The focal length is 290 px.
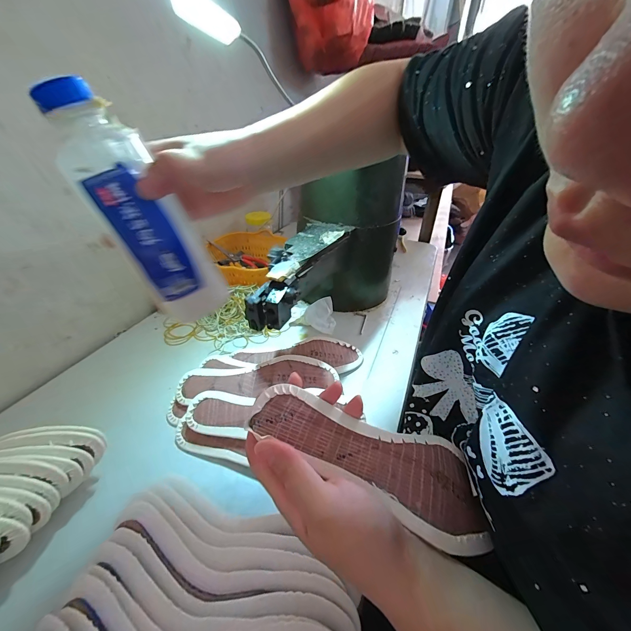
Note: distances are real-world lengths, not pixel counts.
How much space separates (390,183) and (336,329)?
28.1cm

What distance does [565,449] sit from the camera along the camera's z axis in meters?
0.150

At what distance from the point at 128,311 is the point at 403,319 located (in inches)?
21.62

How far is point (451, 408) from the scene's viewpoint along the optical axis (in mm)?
291

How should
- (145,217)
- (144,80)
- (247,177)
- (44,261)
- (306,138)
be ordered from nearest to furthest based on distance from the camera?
(145,217), (247,177), (306,138), (44,261), (144,80)

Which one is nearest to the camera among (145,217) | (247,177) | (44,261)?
(145,217)

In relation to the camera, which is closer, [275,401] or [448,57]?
[275,401]

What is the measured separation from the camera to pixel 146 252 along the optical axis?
0.212 metres

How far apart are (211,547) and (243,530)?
2.7 cm

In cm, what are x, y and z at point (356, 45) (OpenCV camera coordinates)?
(11.6, -76.0, 80.3)

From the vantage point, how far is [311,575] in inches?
8.87

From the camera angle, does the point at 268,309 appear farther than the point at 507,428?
Yes

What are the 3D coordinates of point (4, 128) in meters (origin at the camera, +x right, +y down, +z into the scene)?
(-0.378, -0.227, 0.347)

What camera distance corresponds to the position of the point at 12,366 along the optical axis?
15.93 inches

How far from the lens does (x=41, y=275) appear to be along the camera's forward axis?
41.2 cm

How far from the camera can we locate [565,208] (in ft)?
0.241

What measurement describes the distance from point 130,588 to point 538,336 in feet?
1.117

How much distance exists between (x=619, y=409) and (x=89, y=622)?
0.360 meters

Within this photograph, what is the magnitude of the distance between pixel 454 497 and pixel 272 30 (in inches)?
44.68

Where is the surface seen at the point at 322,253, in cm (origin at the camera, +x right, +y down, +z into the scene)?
(1.0, -9.5, 43.9)

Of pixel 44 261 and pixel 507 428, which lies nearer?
pixel 507 428

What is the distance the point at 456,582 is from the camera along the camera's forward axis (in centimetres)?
17.7

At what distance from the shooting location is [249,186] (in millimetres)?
269
